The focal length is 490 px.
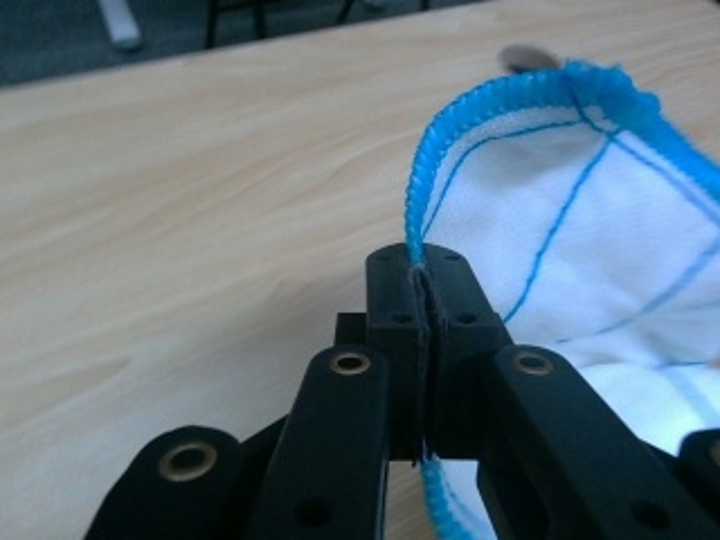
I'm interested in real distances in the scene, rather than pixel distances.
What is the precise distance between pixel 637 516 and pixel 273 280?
19.6 cm

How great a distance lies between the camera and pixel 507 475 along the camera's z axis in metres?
0.070

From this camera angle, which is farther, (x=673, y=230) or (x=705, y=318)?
(x=673, y=230)

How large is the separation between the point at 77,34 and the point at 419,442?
60.71 inches

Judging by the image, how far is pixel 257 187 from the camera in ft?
0.861

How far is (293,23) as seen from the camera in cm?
136.9

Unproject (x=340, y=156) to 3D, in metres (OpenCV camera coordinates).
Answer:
(-0.011, -0.066, 0.283)

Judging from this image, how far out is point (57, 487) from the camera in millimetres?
173

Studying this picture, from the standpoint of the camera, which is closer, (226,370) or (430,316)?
(430,316)

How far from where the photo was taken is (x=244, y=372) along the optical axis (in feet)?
0.670

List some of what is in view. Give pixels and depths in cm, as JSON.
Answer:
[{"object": "cloth", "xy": [610, 237], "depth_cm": 26.1}, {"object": "table", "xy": [115, 246], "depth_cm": 23.2}]

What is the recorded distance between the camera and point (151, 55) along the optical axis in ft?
4.125

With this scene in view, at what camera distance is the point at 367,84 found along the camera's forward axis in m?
0.323

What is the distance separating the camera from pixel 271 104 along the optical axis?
0.302 m

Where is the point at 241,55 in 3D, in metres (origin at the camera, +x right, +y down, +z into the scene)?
(-0.079, -0.144, 0.327)

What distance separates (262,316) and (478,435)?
15.3 cm

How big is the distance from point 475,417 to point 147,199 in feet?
0.722

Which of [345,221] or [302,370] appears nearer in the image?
[302,370]
